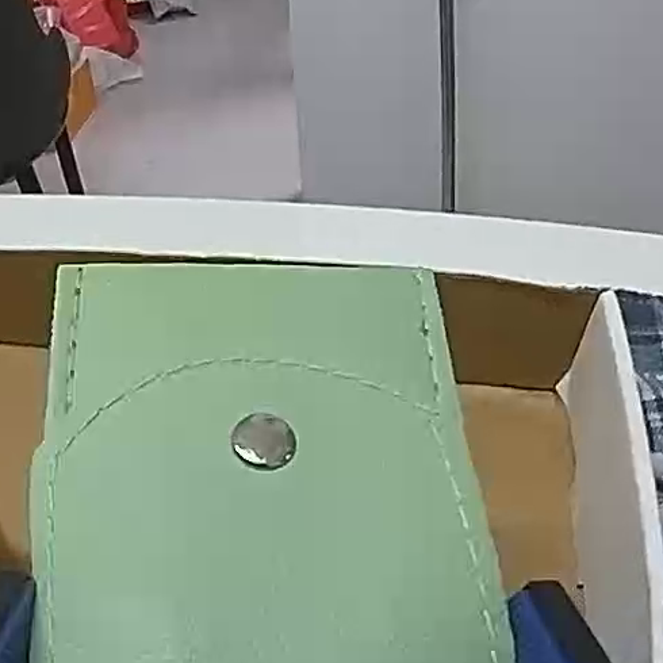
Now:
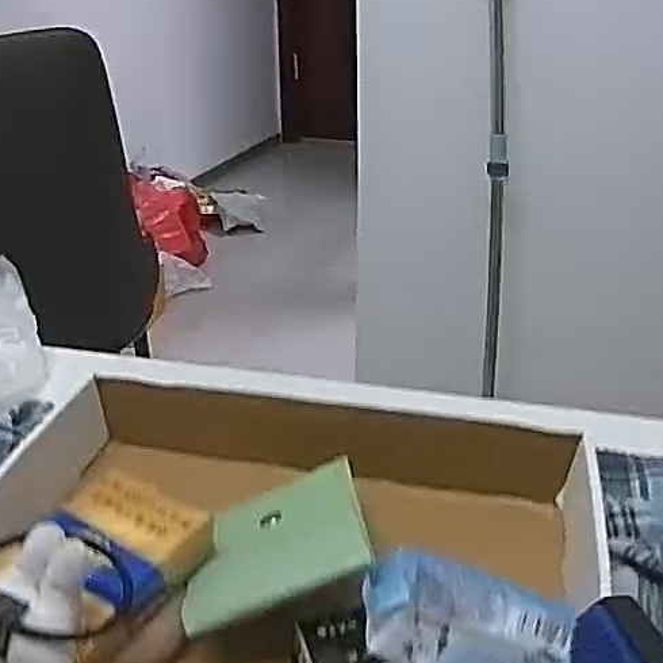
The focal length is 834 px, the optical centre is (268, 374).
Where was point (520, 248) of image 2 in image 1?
[475, 13]
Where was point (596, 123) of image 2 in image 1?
out of view
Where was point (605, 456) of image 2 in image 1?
[625, 303]
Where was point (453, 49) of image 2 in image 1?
out of view
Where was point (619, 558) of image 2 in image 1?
out of view
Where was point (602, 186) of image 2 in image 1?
out of view
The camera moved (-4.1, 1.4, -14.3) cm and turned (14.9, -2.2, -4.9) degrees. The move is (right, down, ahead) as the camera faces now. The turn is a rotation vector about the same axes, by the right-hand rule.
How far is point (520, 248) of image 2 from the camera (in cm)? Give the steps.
Match in image 1: (475, 13)
Lens distortion: too large to triangulate
Depth by eye ≈ 135.2 cm
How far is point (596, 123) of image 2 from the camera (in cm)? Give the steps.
Match in image 1: out of view, so can't triangulate
Depth by eye ≈ 121.3 cm
